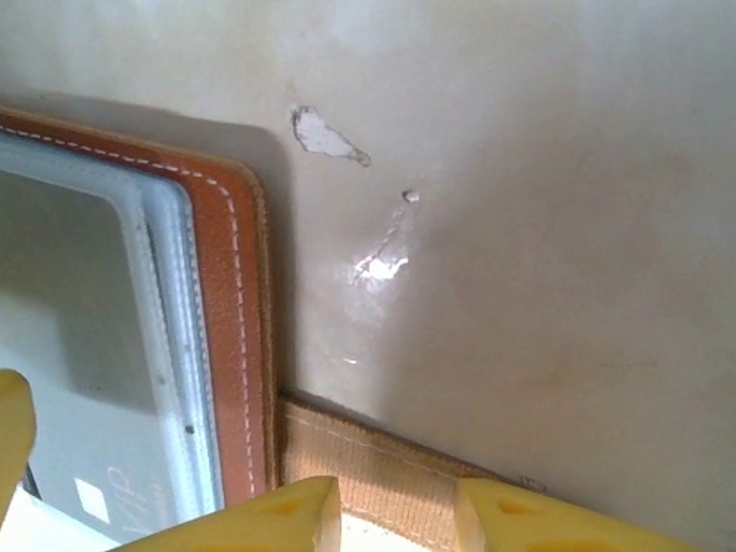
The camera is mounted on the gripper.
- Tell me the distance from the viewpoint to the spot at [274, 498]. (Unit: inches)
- approximately 3.2 inches
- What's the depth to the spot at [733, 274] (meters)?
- approximately 0.060 meters
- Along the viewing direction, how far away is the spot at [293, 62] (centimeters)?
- approximately 7.5 centimeters
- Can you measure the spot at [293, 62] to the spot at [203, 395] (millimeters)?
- approximately 55 millimeters
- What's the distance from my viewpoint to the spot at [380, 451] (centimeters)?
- approximately 9.5 centimeters
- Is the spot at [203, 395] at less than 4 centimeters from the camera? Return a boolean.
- false
